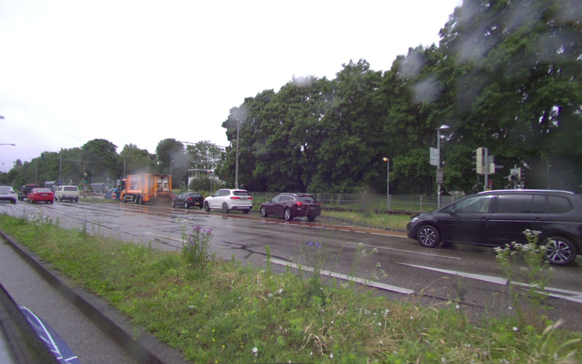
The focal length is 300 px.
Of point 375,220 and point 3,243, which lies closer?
point 3,243

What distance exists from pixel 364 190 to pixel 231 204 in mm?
15976

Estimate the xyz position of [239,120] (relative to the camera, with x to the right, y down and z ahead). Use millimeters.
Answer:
(-7739, -9715, 50269)

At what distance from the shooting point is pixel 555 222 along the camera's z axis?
6630 mm

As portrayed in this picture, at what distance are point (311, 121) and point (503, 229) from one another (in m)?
27.1

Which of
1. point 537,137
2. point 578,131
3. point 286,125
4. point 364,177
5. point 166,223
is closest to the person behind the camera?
point 166,223

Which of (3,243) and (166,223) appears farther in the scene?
(166,223)

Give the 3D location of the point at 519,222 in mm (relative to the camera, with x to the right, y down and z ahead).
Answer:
(5450, 935, 7084)

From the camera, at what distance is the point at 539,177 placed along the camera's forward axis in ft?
70.8

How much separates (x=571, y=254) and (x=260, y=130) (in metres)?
39.2

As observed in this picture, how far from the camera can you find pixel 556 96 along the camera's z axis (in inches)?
696

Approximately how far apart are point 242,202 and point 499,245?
16.5m

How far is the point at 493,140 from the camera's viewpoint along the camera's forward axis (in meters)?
23.6

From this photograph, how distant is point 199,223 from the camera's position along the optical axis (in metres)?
14.1

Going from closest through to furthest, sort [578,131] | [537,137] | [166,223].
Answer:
[166,223] < [578,131] < [537,137]

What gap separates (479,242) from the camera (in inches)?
302

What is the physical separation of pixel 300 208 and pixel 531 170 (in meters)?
19.1

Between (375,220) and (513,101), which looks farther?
(513,101)

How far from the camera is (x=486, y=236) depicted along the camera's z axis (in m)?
7.51

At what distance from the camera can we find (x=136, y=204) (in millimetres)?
32023

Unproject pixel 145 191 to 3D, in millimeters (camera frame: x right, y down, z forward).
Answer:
(-14882, 1111, 32034)

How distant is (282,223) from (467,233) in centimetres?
847

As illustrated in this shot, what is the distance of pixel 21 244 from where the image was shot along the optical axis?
7.10 m
